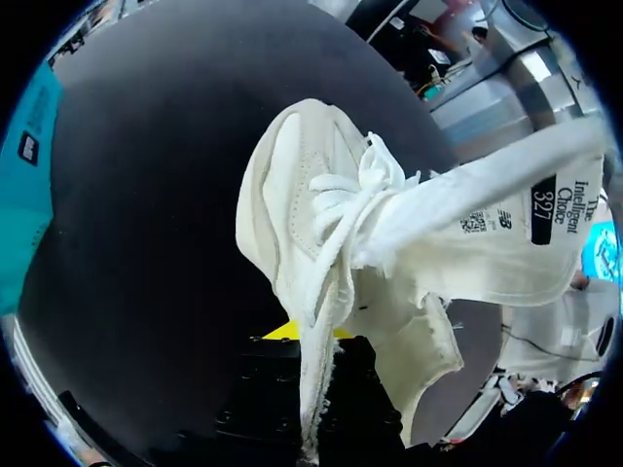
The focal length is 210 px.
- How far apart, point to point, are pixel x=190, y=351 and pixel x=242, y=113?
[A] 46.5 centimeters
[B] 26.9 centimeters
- [B]
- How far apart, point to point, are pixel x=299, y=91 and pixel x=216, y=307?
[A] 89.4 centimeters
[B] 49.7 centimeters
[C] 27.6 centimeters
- [C]
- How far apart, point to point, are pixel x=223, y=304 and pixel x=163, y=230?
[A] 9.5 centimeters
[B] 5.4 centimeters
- [A]
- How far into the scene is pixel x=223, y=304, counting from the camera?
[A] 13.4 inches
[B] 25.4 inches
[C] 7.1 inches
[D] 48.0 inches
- [C]
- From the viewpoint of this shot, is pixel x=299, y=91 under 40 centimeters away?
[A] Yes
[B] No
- [A]
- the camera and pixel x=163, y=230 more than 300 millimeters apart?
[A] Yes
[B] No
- [B]
